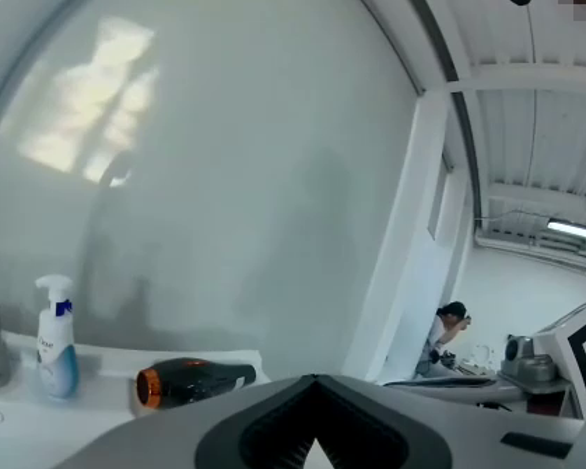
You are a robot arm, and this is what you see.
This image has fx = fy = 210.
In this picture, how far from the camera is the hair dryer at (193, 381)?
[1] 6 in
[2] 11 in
[2]
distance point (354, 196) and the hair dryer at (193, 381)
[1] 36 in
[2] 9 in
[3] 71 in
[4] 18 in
[1]
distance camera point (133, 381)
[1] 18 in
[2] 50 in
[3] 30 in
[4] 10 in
[4]
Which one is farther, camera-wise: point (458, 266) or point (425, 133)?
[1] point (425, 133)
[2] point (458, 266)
[2]
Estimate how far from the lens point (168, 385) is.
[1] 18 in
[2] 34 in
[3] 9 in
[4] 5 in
[3]
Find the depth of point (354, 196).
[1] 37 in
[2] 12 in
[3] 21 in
[1]
